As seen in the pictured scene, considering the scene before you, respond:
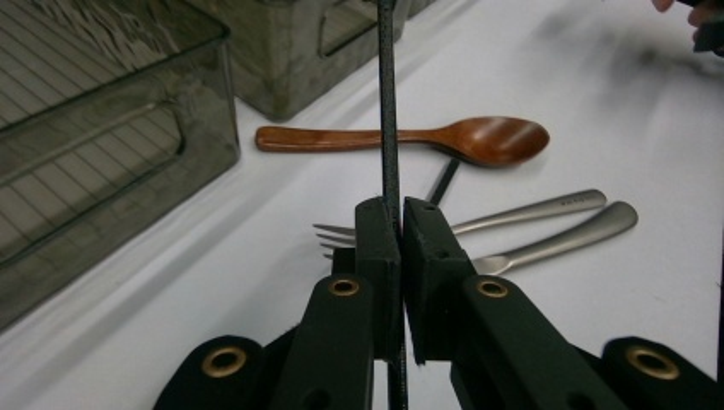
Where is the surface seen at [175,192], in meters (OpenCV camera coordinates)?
(-0.092, -0.007, 0.182)

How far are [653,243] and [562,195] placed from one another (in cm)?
5.9

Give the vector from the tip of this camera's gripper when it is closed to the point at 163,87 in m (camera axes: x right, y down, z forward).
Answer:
(-0.087, -0.053, 0.029)

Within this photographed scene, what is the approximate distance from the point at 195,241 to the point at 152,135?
74 millimetres

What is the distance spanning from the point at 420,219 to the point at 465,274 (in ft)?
0.067

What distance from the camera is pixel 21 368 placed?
143 mm

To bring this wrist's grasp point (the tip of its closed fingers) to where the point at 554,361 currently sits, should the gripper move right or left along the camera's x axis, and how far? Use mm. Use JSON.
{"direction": "right", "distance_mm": 18}

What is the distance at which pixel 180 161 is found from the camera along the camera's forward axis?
0.566ft

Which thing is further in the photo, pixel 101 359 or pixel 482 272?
pixel 482 272

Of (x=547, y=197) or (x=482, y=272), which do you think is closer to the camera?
(x=482, y=272)

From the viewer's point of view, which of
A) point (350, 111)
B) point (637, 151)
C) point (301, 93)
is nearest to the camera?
point (301, 93)

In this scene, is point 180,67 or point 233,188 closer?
point 180,67

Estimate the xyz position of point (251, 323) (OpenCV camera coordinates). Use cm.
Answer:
(-4.9, 5.2, 16.4)

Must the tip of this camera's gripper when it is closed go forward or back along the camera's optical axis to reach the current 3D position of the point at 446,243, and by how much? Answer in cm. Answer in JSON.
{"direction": "back", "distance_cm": 3.3}

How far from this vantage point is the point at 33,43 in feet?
0.781

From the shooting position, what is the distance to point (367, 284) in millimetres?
70

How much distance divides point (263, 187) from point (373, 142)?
0.072m

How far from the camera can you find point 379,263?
0.076 meters

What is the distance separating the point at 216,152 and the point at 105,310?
8.7 cm

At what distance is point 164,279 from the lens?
0.557 feet

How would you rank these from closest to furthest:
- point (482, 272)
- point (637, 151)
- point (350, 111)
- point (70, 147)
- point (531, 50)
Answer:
point (70, 147) < point (482, 272) < point (350, 111) < point (637, 151) < point (531, 50)

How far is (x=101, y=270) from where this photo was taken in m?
0.167

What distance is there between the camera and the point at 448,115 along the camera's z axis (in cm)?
26.5

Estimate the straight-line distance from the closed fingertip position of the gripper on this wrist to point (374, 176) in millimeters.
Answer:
112

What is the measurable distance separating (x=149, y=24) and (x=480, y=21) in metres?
0.286

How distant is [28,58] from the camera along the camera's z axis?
0.230m

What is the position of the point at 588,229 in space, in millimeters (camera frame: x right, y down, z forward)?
(133, 14, 216)
